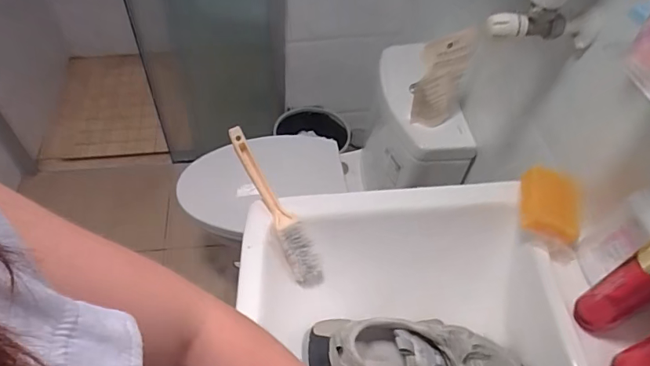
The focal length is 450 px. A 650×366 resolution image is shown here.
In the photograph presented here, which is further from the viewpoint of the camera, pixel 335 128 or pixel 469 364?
pixel 335 128

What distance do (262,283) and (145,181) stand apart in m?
1.30

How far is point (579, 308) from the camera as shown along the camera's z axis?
0.55m

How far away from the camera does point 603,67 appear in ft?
2.07

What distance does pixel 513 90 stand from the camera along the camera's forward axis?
2.710 ft

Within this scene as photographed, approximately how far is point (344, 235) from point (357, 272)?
0.06 meters

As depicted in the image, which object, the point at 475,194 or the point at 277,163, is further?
the point at 277,163

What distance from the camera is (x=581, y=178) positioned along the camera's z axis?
0.64 m

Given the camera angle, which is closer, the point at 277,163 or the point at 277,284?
the point at 277,284

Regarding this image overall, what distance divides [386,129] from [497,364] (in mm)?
773

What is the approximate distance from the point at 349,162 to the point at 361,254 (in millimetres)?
729

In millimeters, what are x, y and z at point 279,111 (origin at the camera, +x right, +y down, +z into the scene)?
(-166, -250, 1600)

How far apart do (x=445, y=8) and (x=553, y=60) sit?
673 mm

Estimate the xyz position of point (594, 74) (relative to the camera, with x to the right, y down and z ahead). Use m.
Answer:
(0.354, -0.142, 0.648)

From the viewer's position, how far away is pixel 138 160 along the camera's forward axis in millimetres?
1763

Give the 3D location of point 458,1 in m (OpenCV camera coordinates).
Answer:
(0.362, -0.499, 1.321)

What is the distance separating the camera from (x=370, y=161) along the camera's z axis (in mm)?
1303

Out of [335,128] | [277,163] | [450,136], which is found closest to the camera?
[450,136]

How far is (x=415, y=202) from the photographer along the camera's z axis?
0.64 metres

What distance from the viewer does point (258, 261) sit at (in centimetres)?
57.9

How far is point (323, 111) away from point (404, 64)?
507mm

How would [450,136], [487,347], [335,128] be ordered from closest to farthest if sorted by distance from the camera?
1. [487,347]
2. [450,136]
3. [335,128]

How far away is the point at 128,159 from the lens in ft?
5.80
